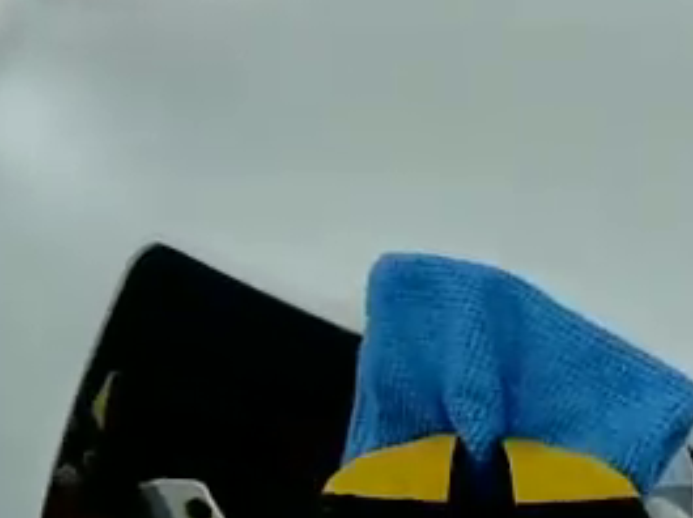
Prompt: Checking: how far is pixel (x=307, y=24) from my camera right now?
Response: 22 centimetres

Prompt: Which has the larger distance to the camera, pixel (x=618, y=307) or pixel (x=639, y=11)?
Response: Pixel (x=639, y=11)

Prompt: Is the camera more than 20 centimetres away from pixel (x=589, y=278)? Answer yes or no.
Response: No

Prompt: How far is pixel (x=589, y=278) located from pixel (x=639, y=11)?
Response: 10 centimetres

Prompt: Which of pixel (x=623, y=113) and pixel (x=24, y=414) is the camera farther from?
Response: Pixel (x=24, y=414)

